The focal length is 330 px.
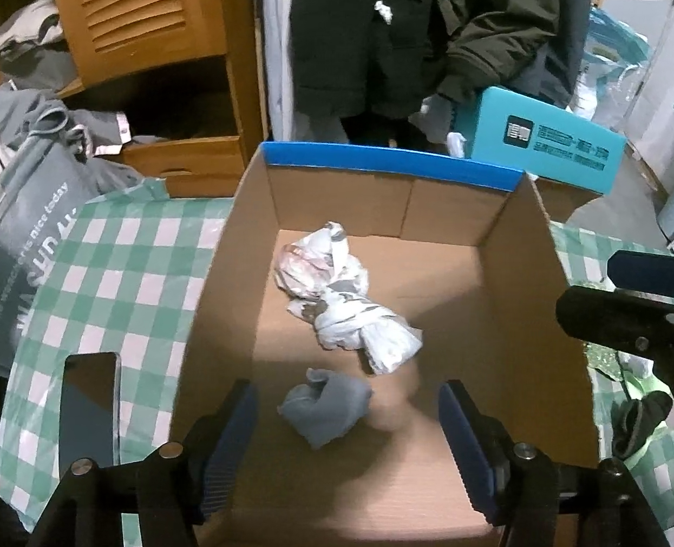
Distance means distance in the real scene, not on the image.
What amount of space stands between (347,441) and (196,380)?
0.13 metres

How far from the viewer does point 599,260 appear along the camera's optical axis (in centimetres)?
33.4

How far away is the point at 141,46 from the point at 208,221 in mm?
490

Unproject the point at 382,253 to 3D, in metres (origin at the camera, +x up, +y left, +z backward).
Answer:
(0.020, -0.045, -0.328)

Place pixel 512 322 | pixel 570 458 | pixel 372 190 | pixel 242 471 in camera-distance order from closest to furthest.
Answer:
pixel 570 458, pixel 242 471, pixel 512 322, pixel 372 190

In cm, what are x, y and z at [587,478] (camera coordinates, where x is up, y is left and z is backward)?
(-5.2, -6.6, -5.5)

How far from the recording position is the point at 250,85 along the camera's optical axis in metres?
0.62

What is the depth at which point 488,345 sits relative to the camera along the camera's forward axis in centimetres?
27.6

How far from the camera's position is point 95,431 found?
222 mm

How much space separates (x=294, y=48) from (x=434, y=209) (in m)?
0.39

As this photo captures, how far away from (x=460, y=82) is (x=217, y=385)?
1.701ft

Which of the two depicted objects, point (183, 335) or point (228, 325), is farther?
point (183, 335)

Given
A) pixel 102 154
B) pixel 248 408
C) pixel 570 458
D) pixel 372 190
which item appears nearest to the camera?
pixel 248 408

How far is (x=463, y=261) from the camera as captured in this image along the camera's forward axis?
1.064 ft

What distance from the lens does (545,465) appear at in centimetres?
5.9

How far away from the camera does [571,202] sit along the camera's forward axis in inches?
22.60

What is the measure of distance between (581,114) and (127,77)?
1.08m

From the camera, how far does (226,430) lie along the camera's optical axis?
0.270ft

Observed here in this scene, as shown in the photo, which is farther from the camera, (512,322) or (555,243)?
(512,322)

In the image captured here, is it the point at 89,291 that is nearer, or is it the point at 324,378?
the point at 324,378

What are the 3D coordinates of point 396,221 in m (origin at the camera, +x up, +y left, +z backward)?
(0.051, -0.057, -0.314)

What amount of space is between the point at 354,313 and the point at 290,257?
2.95 inches

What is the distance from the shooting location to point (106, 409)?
23.6 centimetres
